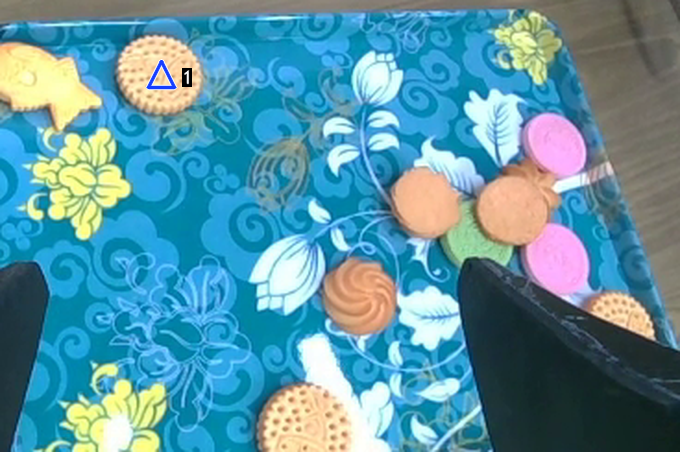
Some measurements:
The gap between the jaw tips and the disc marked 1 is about 0.271 metres.
